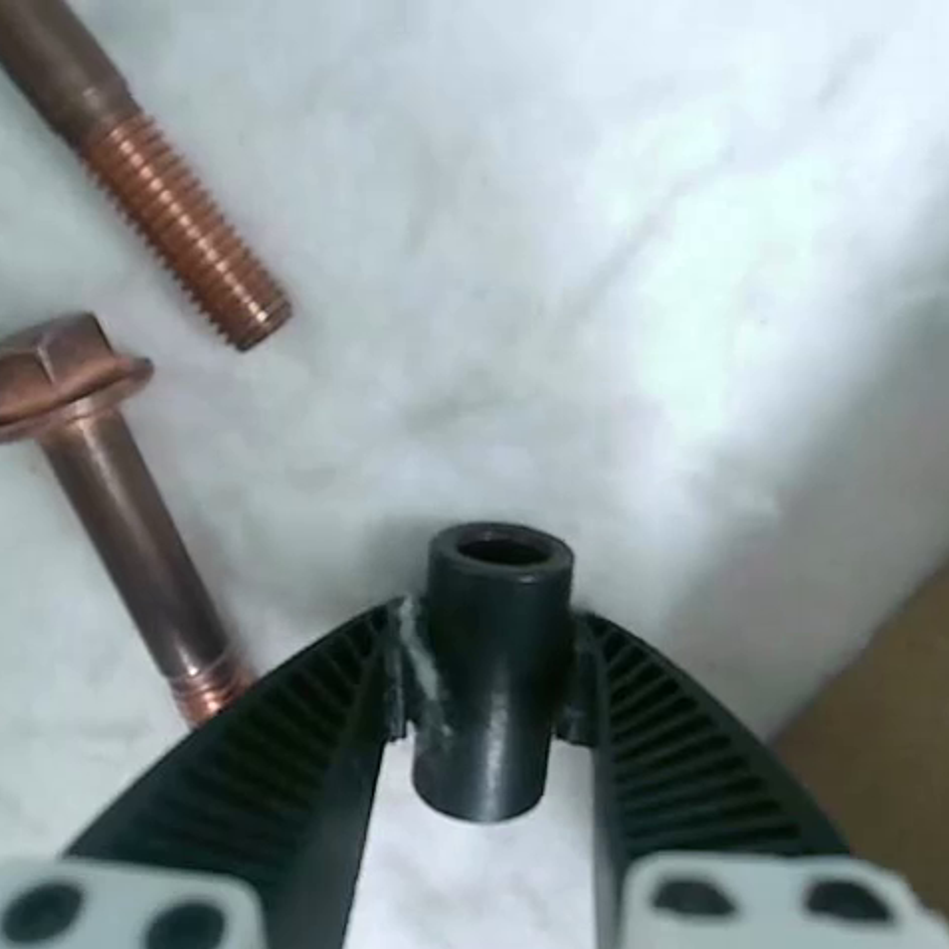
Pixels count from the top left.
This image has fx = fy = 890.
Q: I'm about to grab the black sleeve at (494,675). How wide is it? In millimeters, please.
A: around 28 mm
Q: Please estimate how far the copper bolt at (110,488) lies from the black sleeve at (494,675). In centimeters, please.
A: around 5.8 cm
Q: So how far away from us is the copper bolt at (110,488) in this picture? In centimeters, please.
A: around 12.3 cm
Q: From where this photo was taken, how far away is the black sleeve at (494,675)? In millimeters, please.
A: around 119 mm
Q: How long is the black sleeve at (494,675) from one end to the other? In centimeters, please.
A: around 4.2 cm
